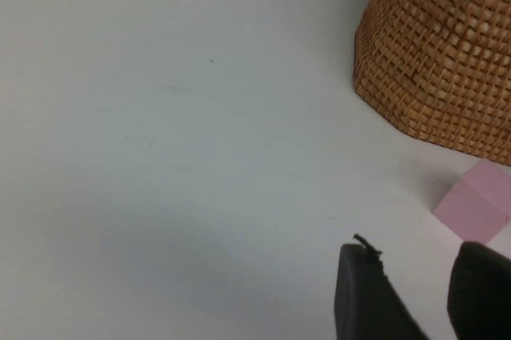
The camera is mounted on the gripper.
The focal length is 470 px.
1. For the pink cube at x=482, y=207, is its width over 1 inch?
yes
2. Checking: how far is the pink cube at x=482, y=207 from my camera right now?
27.9 centimetres
